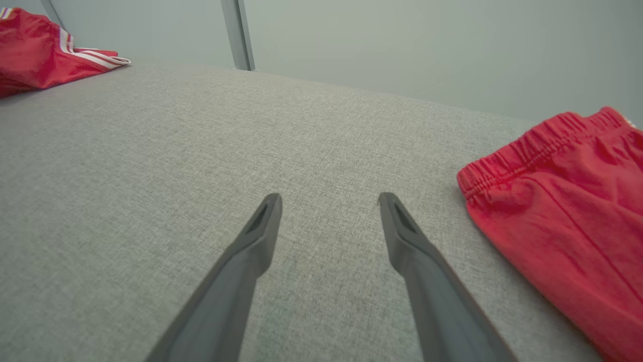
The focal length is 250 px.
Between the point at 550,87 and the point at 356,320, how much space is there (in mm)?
570

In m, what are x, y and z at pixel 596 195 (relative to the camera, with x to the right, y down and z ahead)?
(0.107, 0.006, 0.092)

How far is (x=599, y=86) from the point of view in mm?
401

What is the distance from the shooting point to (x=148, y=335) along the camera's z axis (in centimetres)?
9.7

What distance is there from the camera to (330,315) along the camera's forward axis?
0.102 meters

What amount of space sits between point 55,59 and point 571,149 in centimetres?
53.5

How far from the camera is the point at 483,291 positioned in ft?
0.360

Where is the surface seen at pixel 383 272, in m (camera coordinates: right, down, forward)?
(0.029, 0.043, 0.116)

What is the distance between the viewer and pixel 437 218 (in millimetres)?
139

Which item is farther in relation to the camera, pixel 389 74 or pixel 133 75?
pixel 389 74

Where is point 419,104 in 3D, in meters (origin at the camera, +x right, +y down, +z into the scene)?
(0.100, -0.077, 0.253)

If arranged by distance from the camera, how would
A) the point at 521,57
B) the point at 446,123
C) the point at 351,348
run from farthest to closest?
1. the point at 521,57
2. the point at 446,123
3. the point at 351,348

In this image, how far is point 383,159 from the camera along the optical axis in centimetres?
17.8

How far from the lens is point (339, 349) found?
94 millimetres

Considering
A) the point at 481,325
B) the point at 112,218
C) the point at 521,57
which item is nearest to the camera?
the point at 481,325

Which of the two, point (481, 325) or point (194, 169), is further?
point (194, 169)

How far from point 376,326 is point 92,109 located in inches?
12.28

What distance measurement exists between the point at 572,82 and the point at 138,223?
2.106ft

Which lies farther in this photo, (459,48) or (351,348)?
(459,48)

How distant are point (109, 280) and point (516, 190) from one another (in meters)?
0.197

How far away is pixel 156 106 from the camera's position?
23.8 cm

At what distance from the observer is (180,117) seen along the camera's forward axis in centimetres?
22.0

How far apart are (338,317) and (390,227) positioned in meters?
0.046
